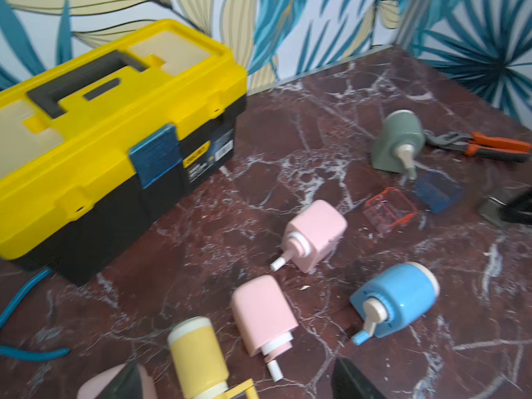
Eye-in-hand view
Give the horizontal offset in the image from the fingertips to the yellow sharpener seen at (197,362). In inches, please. Left: 1.5 inches
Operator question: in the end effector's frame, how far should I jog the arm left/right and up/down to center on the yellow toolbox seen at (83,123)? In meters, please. Left: 0.162 meters and up: 0.049 meters
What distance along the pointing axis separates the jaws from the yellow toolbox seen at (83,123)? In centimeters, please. About 22.5 centimeters
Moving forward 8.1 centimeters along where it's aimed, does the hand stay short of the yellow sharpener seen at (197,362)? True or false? True
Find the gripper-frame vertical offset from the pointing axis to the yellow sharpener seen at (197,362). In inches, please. Down: 5.5 inches
